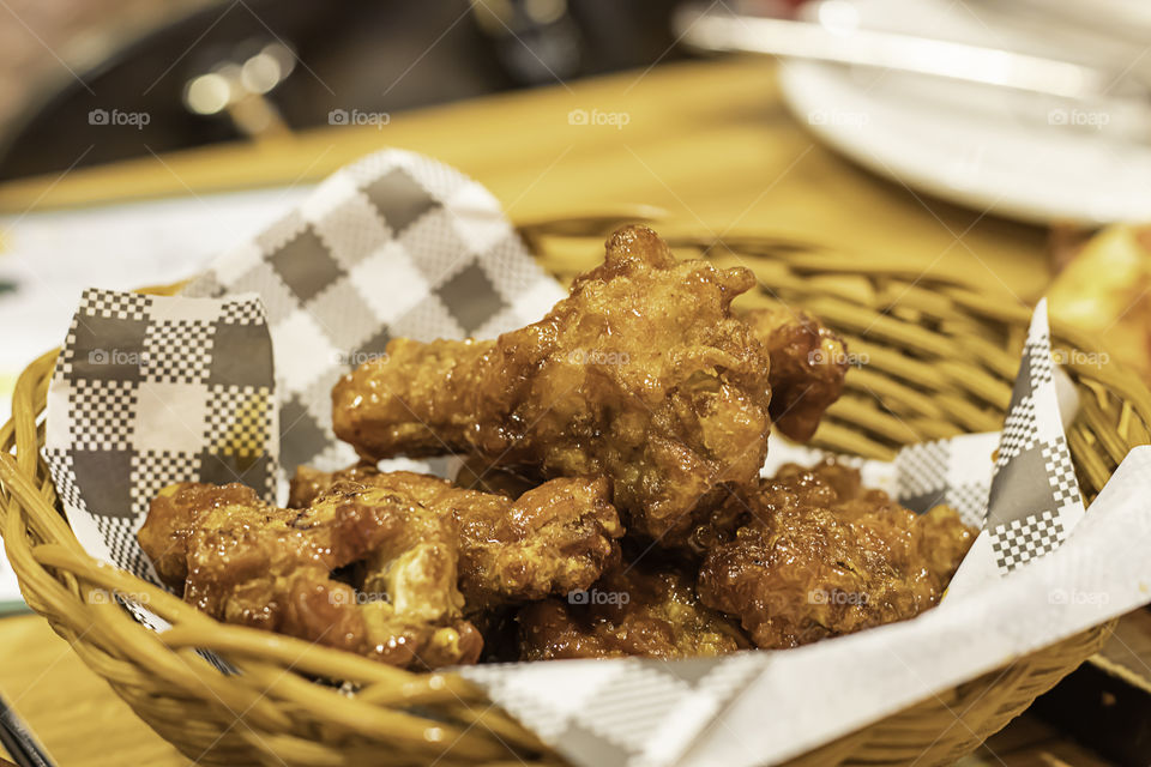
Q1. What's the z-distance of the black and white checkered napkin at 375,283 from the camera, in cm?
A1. Its depth is about 36.5 centimetres.

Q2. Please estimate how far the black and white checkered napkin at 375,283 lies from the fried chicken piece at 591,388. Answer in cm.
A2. About 9.7 centimetres, straight-line.

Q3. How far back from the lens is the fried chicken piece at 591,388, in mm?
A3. Roughly 286 millimetres from the viewpoint.

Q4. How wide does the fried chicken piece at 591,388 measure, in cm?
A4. I'd estimate 5.5 centimetres.

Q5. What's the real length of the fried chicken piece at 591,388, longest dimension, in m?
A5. Roughly 0.082 metres.

